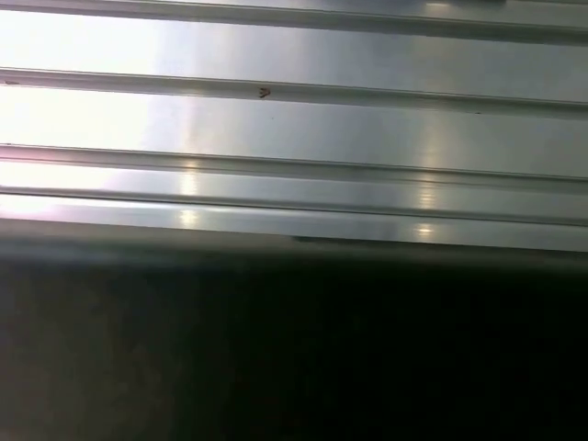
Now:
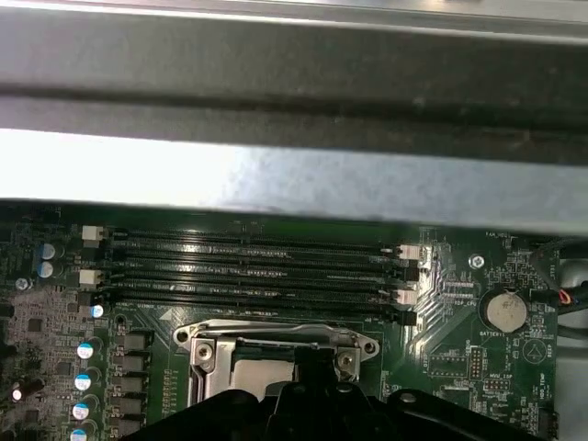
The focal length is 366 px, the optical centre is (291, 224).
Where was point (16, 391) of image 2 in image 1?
out of view
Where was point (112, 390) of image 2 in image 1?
out of view
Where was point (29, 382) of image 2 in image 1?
out of view
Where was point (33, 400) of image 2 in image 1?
out of view
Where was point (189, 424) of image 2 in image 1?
out of view
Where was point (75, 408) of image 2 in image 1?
out of view
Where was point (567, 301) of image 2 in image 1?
out of view
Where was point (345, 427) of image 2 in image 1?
out of view
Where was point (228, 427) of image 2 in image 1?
out of view
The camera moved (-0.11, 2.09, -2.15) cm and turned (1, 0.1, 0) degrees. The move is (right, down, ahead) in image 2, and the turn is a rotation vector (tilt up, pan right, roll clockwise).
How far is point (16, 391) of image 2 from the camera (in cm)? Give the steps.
Match in image 1: out of view, so can't triangulate
Depth: about 16.9 cm
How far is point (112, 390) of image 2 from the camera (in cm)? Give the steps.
Match in image 1: out of view, so can't triangulate
Depth: about 18.0 cm
